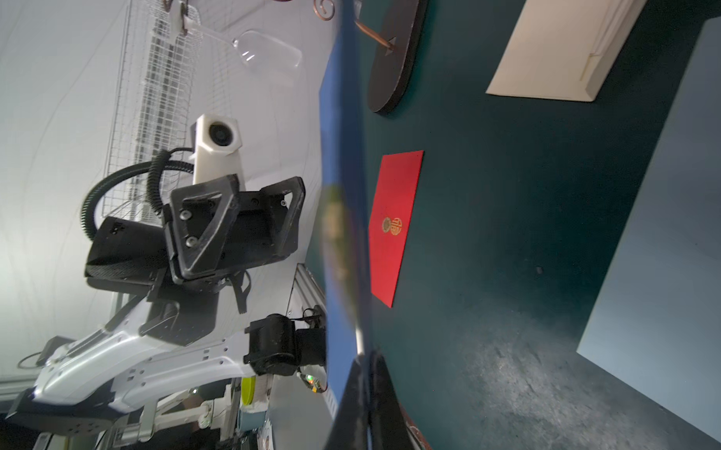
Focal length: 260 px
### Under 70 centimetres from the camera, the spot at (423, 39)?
Yep

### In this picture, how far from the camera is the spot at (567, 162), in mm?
About 214 millimetres from the camera.

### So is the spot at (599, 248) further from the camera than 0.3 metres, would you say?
Nope

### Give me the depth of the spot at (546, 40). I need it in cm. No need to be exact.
The camera is 24 centimetres from the spot at (546, 40).

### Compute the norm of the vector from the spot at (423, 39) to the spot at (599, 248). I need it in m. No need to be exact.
0.37 metres

